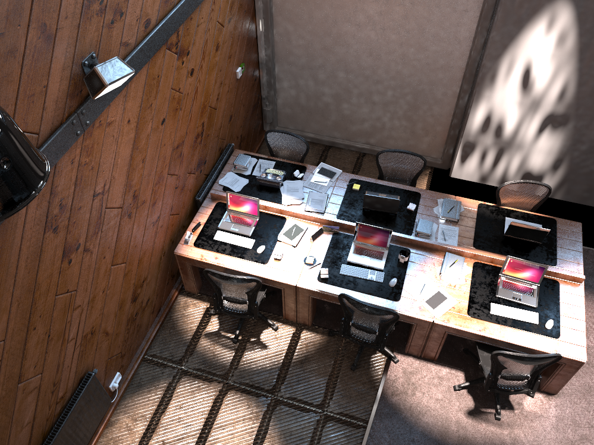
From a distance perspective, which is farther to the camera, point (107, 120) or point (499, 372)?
point (499, 372)

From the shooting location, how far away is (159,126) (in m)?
4.90

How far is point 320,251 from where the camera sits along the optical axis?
18.3 ft

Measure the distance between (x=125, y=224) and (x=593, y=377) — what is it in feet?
16.0

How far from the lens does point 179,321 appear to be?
5.88 meters

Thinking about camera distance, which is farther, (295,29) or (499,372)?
(295,29)

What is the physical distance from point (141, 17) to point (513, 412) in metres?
4.96

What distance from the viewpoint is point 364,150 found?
25.1 feet

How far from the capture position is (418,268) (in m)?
5.42

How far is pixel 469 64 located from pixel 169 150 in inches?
143

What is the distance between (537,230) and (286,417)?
3.16 m

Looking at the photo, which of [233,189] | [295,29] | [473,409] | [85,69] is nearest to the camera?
[85,69]

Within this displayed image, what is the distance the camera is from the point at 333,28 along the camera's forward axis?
6.47m

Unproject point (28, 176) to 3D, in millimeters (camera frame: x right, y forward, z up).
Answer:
(-912, 1791, 158)

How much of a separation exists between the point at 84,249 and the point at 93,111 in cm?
112

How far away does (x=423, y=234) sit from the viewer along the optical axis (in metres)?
5.66

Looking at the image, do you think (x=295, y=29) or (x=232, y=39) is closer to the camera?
(x=232, y=39)

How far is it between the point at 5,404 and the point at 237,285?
2141mm

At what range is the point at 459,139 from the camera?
670cm

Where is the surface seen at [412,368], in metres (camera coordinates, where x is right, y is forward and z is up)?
(1.21, 5.49, -1.52)

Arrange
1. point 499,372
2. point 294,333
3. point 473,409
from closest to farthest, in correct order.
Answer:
point 499,372 < point 473,409 < point 294,333

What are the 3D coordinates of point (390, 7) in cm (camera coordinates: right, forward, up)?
(108, 605, 247)

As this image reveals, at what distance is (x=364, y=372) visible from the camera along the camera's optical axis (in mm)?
5469
